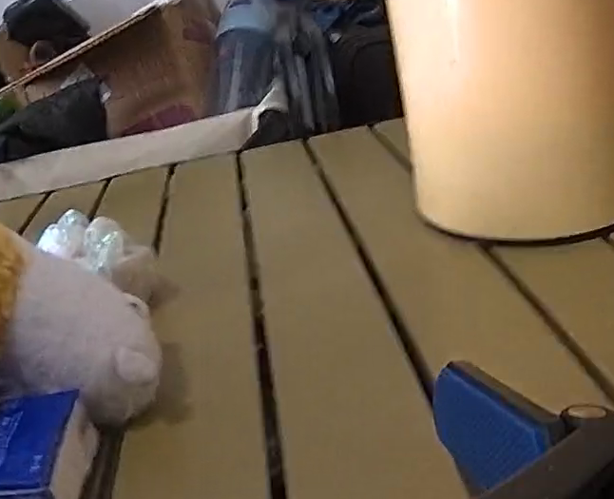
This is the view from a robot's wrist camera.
The distance from the camera to point x=130, y=435 comes out to 25.8 cm.
Of point x=570, y=367 and point x=585, y=282, the one sitting further away is point x=585, y=282.
Comparing point x=482, y=446 with point x=343, y=217, the object at greater depth is point x=343, y=217.
